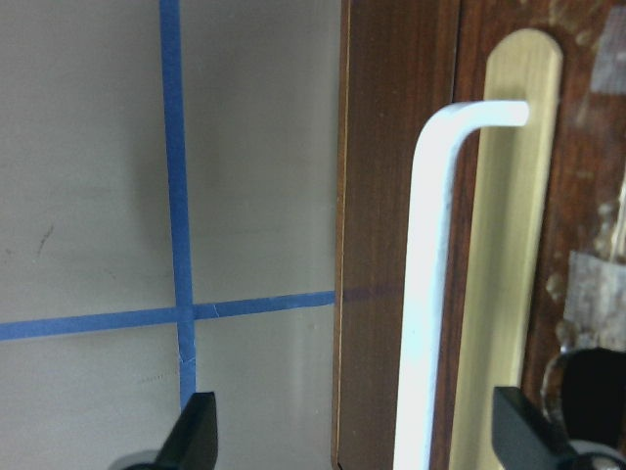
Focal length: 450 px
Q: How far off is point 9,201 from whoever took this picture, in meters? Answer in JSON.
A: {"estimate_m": 0.235}
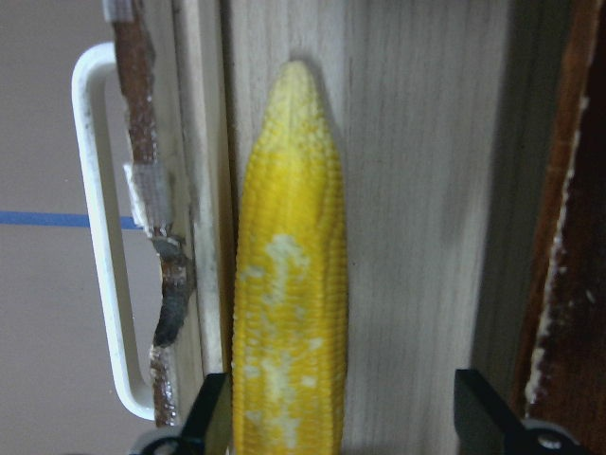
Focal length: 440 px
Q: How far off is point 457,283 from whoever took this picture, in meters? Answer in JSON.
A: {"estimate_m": 0.188}
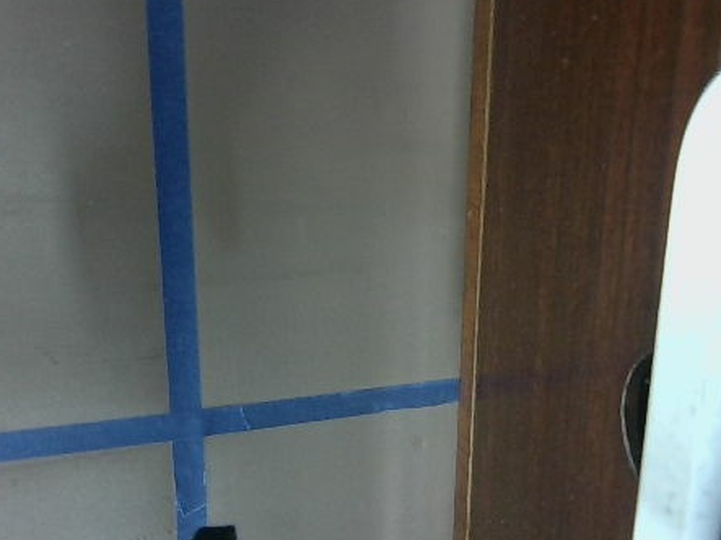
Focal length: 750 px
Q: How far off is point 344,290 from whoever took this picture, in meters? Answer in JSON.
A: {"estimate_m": 0.260}
